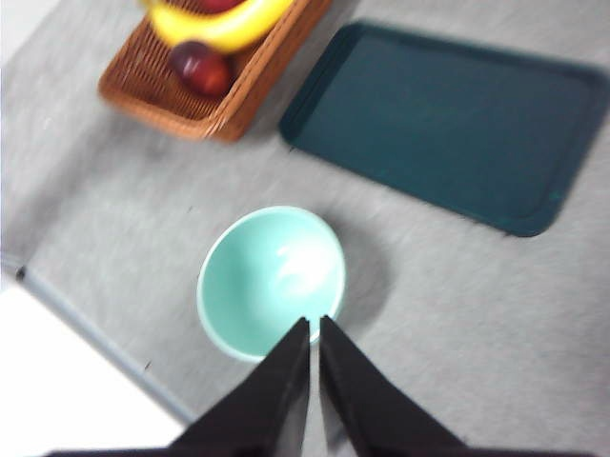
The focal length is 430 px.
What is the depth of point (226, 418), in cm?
7.4
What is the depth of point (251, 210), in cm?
42.1
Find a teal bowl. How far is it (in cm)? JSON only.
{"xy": [274, 270], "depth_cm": 38.3}
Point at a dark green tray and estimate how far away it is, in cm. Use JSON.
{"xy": [481, 132], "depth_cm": 37.0}
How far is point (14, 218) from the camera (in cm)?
52.6
